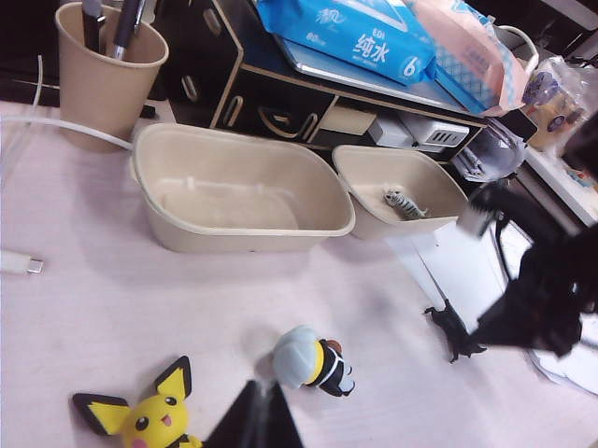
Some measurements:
The beige pen cup — how much sideways and how much up or down to line up in cm? Reply in plain English. Needs 14 cm to the left and 2 cm up to point at the beige pen cup.
